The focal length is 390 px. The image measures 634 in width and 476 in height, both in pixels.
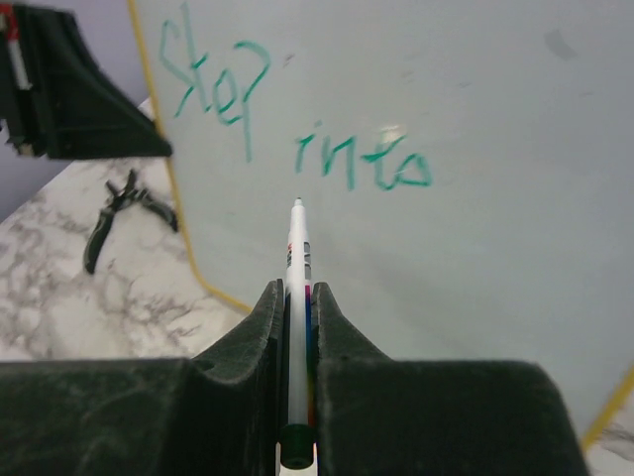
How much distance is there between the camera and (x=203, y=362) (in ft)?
0.253

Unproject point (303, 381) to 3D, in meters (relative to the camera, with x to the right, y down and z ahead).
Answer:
(-0.004, 0.036, 0.100)

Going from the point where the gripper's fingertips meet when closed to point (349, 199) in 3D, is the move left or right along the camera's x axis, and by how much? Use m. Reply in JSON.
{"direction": "right", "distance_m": 0.024}

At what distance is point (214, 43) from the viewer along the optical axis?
239 millimetres

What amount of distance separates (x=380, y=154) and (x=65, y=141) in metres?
0.238

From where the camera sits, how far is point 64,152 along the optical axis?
11.35 inches

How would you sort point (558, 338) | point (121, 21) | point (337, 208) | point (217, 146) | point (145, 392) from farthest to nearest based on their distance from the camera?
point (121, 21)
point (217, 146)
point (337, 208)
point (558, 338)
point (145, 392)

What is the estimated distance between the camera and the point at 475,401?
0.107 ft

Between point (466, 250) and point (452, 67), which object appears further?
point (466, 250)

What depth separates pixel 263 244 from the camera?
31.1cm

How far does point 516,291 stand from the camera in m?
0.204

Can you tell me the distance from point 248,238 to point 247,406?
0.862 ft

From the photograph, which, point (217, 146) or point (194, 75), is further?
point (217, 146)

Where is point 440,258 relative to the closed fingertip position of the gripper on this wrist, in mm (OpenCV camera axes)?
(74, -10, 72)

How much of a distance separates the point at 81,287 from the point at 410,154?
442mm

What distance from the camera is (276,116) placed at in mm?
239

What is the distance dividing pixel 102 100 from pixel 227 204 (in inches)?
4.61

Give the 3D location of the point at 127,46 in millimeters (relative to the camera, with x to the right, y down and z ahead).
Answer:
(-340, -343, 676)

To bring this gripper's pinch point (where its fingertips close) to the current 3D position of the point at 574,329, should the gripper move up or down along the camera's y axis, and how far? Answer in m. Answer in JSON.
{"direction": "down", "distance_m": 0.026}

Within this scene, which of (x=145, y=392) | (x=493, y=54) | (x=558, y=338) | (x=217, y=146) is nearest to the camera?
(x=145, y=392)

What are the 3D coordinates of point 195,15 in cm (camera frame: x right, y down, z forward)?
(-7.7, -13.9, 23.7)

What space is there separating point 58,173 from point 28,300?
282mm

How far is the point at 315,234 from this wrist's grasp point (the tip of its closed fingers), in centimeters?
12.4

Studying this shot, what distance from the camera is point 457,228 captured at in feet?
0.675

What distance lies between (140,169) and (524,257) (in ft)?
1.793

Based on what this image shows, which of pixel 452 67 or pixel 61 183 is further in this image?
pixel 61 183

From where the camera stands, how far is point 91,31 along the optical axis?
0.625 metres
